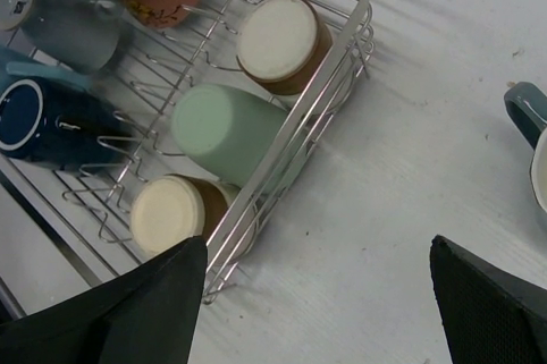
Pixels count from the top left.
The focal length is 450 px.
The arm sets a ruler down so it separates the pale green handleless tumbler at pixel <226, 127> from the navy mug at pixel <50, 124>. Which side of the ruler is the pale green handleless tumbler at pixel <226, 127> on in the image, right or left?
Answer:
Right
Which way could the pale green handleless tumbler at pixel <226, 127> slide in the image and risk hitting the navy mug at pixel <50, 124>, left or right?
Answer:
Left
